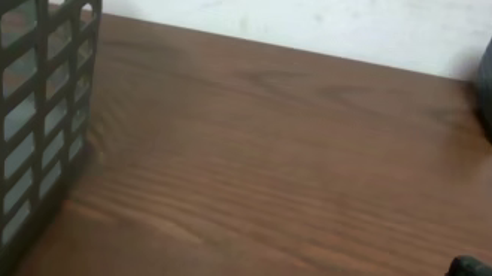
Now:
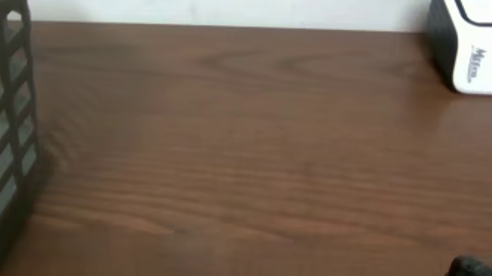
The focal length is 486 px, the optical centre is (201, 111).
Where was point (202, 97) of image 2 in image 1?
[243, 112]
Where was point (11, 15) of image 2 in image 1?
[86, 6]
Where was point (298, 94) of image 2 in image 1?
[339, 124]
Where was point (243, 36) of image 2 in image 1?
[289, 57]
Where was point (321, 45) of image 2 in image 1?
[365, 78]
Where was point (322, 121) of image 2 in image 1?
[360, 155]
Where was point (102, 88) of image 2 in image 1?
[146, 87]
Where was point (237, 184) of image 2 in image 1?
[270, 204]
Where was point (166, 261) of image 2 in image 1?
[193, 269]
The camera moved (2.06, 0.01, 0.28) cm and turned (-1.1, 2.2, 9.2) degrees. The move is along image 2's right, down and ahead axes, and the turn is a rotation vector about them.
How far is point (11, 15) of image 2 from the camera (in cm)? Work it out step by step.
Match in image 1: (86, 6)
Lens distortion: small
With the camera's turn undone = (86, 6) rotated by (1.1, -2.2, -9.2) degrees = (49, 17)
Disparity in x = 49 - 11 = 38 px
Pixels from centre = 49 - 201 = -152 px
Depth = (focal length * move right - pixels from centre * move ahead) / disparity = (486 * 2.06 - (-152) * 0.28) / 38 = (1001.16 - (-42.56)) / 38 = 1043.72 / 38 = 27.5 cm
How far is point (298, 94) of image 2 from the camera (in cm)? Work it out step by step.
Match in image 1: (339, 124)
Lens distortion: small
With the camera's turn undone = (339, 124) rotated by (1.1, -2.2, -9.2) degrees = (319, 94)
Disparity in x = 319 - 298 = 21 px
Pixels from centre = 319 - 201 = 118 px
Depth = (focal length * move right - pixels from centre * move ahead) / disparity = (486 * 2.06 - 118 * 0.28) / 21 = (1001.16 - 33.04) / 21 = 968.12 / 21 = 46.1 cm
